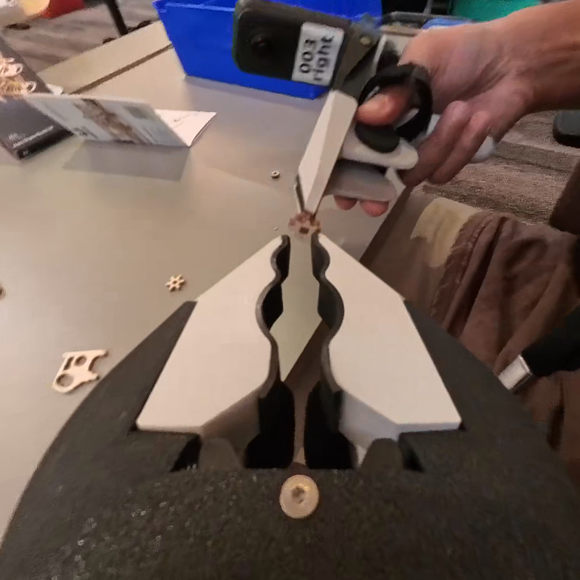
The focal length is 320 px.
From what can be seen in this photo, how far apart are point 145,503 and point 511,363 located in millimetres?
237

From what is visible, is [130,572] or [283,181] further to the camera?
[283,181]

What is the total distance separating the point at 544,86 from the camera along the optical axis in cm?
20.1

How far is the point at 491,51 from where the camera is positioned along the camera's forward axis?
18.4 cm

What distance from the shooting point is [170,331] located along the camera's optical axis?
0.288 ft

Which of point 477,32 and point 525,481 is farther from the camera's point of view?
point 477,32

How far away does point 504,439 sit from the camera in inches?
2.41

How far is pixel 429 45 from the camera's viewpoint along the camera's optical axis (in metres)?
0.17

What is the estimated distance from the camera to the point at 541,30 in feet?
0.62

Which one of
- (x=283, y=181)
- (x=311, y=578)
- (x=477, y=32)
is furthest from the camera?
(x=283, y=181)

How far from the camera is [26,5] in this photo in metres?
0.46

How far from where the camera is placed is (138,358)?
8.1 centimetres

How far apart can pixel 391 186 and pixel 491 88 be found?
3.77 inches

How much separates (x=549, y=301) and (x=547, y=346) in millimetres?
82

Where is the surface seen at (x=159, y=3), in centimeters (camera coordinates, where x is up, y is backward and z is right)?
(44.3, -48.2, -19.9)

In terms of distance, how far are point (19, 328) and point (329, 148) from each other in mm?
289

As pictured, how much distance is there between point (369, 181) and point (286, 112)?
0.32 m

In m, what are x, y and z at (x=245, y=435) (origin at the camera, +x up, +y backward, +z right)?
(-0.031, -0.073, -0.009)

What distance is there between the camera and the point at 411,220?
1.059 ft

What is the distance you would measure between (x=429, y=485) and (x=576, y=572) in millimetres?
21

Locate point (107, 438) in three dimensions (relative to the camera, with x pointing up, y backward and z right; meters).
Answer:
(-0.028, -0.065, -0.034)

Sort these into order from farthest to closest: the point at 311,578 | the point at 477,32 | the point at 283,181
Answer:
the point at 283,181 > the point at 477,32 > the point at 311,578

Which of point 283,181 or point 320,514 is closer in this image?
point 320,514
